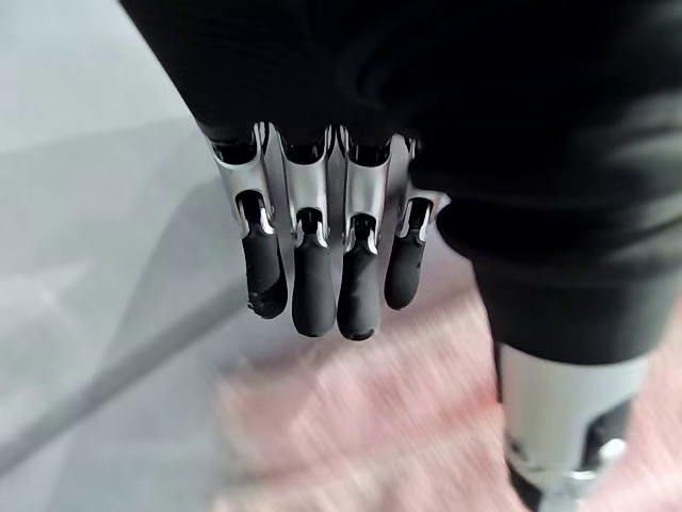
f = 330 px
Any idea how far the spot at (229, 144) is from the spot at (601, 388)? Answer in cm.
About 11.3 centimeters
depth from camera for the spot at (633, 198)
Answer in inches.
About 2.0 inches
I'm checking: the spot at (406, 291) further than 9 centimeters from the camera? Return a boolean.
True
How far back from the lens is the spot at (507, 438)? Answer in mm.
About 95 millimeters
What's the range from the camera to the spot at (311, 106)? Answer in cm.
About 7.2 centimeters
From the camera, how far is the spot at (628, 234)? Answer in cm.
About 5.5 centimeters
